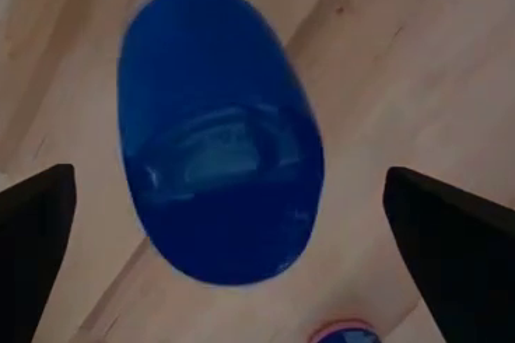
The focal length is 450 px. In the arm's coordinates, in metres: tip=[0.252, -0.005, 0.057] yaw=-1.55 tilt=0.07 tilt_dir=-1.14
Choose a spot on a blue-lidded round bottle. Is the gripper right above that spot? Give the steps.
Blue-lidded round bottle: at (220, 156)
Spot straight below the gripper: (239, 190)
Gap right in the image ≈ -0.007 m
Gap up in the image ≈ 0.018 m
Image right, in the arm's axes = (cos(yaw), sin(yaw)) = (cos(-1.55), sin(-1.55)) = (0.021, -1.000)
Image up, in the arm's axes = (-sin(yaw), cos(yaw)) = (1.000, 0.021)
Move = gap right · image right + gap up · image up = -0.007 · (0.021, -1.000) + 0.018 · (1.000, 0.021) = (0.018, 0.007) m
Goal = tip + move = (0.252, -0.005) + (0.018, 0.007) = (0.270, 0.002) m
Distance to move = √(0.018² + 0.007²) = 0.019 m
Lined up (within 0.02 m)? 0.019 < 0.02, so yes
